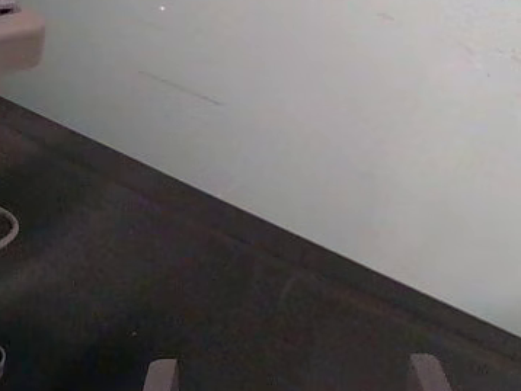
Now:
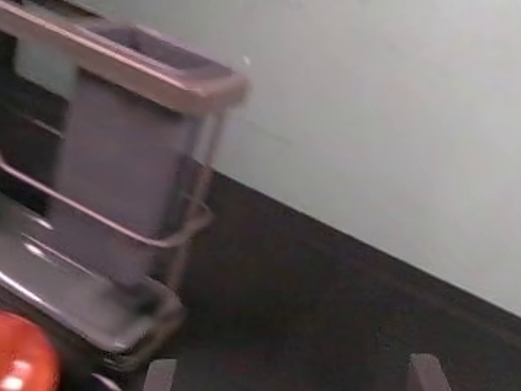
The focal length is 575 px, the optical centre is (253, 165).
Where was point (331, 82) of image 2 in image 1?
[261, 32]
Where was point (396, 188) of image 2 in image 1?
[338, 153]
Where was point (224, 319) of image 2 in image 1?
[77, 364]
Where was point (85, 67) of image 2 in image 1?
out of view
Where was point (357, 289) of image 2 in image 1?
[273, 299]
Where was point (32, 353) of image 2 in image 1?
out of view
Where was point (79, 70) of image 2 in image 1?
out of view
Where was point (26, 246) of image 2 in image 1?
out of view
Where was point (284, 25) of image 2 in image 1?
out of view
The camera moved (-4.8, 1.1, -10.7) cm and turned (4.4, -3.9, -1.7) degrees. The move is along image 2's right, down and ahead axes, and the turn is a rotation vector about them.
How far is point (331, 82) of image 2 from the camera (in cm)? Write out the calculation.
Match in image 1: (261, 32)
Lens distortion: small
Without the rotation = (261, 32) rotated by (-4.4, 3.9, 1.7) degrees = (303, 78)
Disparity in x = 303 − 331 = -28 px
Pixels from centre = 303 − 253 = 50 px
Depth = (focal length × move right − pixels from centre × move ahead) ÷ disparity = (575 × (-4.8) − 50 × (-10.7)) ÷ (-28) = (-2760 − (-535)) ÷ (-28) = -2225 ÷ (-28) = 79.5 cm
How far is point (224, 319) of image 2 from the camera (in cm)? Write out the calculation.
Match in image 1: (77, 364)
Lens distortion: small
Without the rotation = (77, 364) rotated by (-4.4, 3.9, 1.7) degrees = (108, 406)
Disparity in x = 108 − 224 = -116 px
Pixels from centre = 108 − 253 = -145 px
Depth = (focal length × move right − pixels from centre × move ahead) ÷ disparity = (575 × (-4.8) − (-145) × (-10.7)) ÷ (-116) = (-2760 − 1551.5) ÷ (-116) = -4311.5 ÷ (-116) = 37.2 cm
